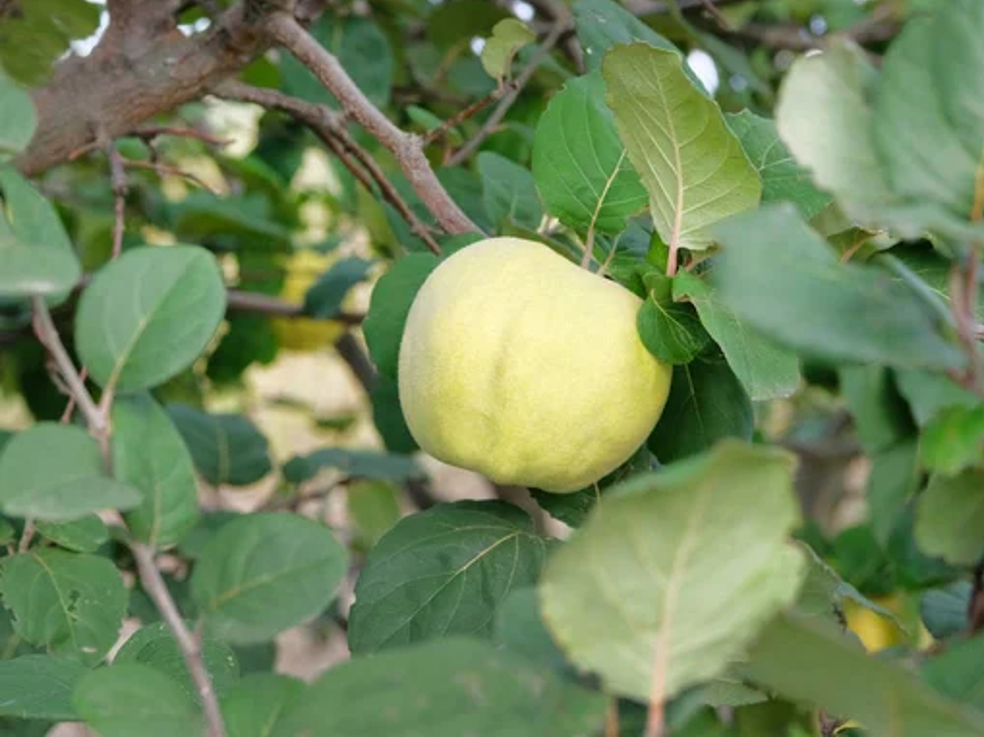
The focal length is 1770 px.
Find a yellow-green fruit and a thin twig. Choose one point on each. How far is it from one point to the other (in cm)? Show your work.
Yellow-green fruit: pixel (526, 368), depth ≈ 53.8 cm
Thin twig: pixel (335, 144), depth ≈ 70.2 cm
Gap in the image plane ≈ 11.9 cm
Depth gap = 70.2 - 53.8 = 16.4 cm
Total distance = √(gap in the image plane² + depth gap²) = √(11.9² + 16.4²) = 20.3 cm
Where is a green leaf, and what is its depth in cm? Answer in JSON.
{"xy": [677, 571], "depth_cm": 38.8}
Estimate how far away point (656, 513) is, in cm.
38.4
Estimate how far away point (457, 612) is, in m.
0.579
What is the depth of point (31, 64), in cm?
83.6
